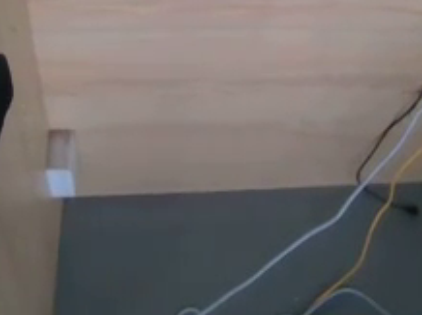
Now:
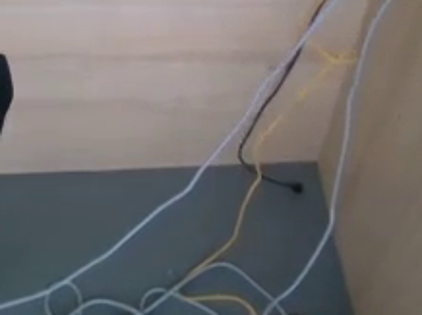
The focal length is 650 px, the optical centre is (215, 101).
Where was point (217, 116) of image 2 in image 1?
[341, 139]
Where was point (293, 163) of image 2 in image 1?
[408, 184]
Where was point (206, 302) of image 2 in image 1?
out of view
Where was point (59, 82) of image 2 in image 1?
[190, 106]
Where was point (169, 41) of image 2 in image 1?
[310, 65]
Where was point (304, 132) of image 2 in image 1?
out of view
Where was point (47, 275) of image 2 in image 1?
[173, 304]
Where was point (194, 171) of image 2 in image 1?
[307, 192]
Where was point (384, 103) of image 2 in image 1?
out of view
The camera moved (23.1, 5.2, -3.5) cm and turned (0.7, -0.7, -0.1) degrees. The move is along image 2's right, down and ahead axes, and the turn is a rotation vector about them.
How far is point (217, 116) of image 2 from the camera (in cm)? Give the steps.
In image 1: (341, 139)
Lens distortion: small
Without the rotation = (341, 139) rotated by (-0.7, 0.7, 0.1) degrees = (349, 147)
Shift in x = 349 - 217 = 132 px
Pixels from centre = 349 - 215 = 134 px
Depth = (focal length * move right - pixels from centre * move ahead) / shift = (650 * 23.1 - 134 * (-3.5)) / 132 = (15015 - (-469)) / 132 = 15484 / 132 = 117.3 cm
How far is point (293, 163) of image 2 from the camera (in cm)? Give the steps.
In image 1: (408, 184)
Lens distortion: small
Without the rotation = (408, 184) rotated by (-0.7, 0.7, 0.1) degrees = (417, 193)
Shift in x = 417 - 293 = 124 px
Pixels from centre = 417 - 215 = 202 px
Depth = (focal length * move right - pixels from centre * move ahead) / shift = (650 * 23.1 - 202 * (-3.5)) / 124 = (15015 - (-707)) / 124 = 15722 / 124 = 126.8 cm
